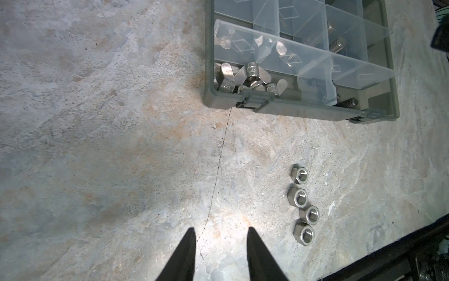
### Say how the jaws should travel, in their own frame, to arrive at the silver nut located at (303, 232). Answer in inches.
right: 4.3 in, down: 4.1 in, forward: 2.9 in

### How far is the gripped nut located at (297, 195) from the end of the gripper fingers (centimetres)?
16.8 cm

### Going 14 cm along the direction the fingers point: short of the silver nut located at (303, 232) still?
no

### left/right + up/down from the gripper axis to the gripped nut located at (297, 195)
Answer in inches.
right: 4.3 in, down: 2.9 in

